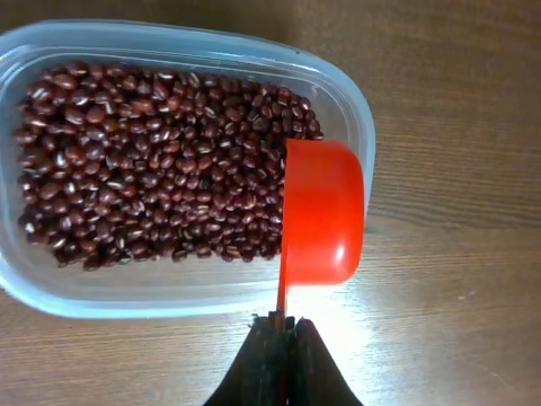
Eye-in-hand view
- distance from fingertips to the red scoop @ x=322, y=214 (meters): 0.033
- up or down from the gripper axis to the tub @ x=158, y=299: down
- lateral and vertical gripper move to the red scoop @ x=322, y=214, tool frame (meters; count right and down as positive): 0.009, -0.026
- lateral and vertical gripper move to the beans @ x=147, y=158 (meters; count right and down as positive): -0.067, -0.020
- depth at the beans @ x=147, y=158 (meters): 0.169
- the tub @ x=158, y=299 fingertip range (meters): 0.090
